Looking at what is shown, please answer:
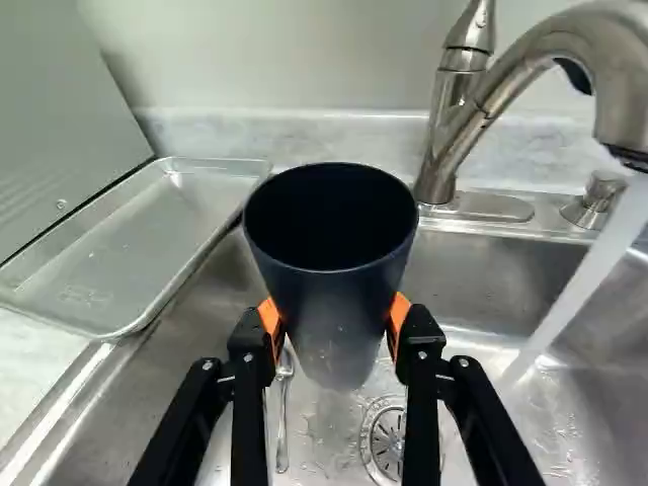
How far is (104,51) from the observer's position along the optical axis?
36.5 cm

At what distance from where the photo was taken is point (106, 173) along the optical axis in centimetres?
34.0

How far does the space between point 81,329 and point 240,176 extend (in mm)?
274

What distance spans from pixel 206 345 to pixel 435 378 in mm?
249

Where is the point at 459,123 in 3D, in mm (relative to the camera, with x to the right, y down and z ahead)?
(116, -120, 217)

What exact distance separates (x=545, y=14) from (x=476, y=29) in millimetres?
147

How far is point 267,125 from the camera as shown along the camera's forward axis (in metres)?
0.373

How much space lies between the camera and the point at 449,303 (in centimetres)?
35.0

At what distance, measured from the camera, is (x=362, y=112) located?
0.339 meters

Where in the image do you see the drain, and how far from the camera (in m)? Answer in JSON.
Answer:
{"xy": [387, 438], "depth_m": 0.318}

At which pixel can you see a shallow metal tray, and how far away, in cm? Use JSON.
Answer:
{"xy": [133, 248], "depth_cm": 27.8}

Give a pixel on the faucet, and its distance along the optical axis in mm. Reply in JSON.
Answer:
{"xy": [552, 52], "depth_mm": 119}

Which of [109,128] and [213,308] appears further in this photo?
[109,128]

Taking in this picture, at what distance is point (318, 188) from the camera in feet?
0.468

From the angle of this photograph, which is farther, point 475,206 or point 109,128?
point 109,128

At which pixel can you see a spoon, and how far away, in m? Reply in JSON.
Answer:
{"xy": [281, 415], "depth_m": 0.332}

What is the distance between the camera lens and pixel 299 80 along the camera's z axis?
34.3 centimetres

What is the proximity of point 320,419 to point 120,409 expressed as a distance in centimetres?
23.6

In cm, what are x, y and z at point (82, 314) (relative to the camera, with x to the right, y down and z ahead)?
(-23.4, 5.7, 21.6)

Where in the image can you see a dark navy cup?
(339, 305)

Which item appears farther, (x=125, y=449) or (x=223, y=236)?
(x=223, y=236)

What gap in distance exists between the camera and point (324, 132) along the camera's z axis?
36.2cm
